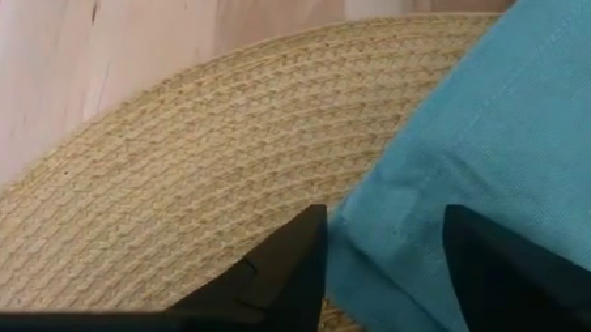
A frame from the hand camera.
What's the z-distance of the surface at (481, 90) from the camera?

10.6 centimeters

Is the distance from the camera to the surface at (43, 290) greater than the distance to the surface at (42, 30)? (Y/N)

N

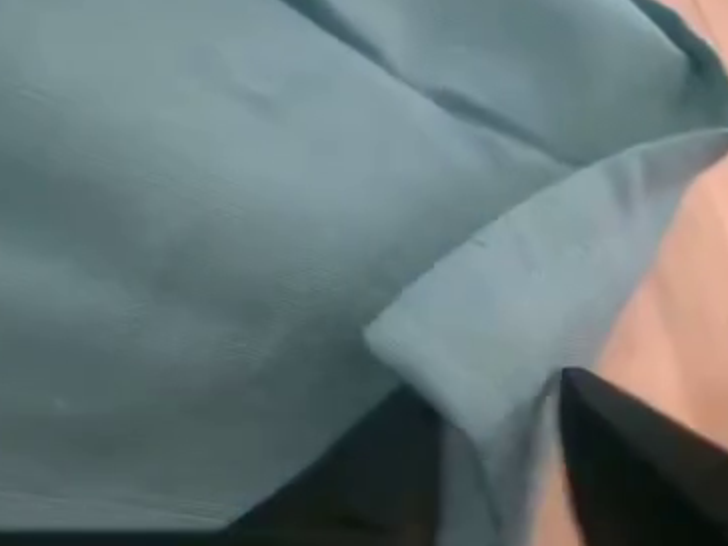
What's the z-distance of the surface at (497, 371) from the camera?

10.7 centimeters

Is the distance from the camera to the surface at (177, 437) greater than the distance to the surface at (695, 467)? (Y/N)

Y

